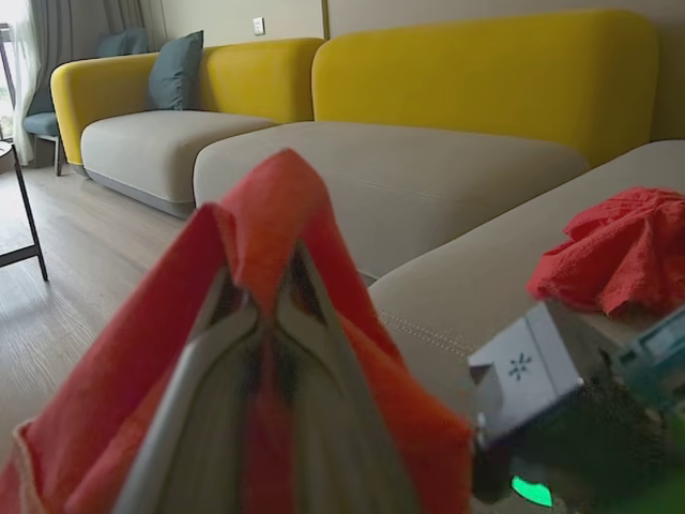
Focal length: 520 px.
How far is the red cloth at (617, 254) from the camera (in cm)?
50.7
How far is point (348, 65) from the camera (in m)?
1.898
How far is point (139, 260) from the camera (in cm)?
174.0
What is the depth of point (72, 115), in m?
2.744
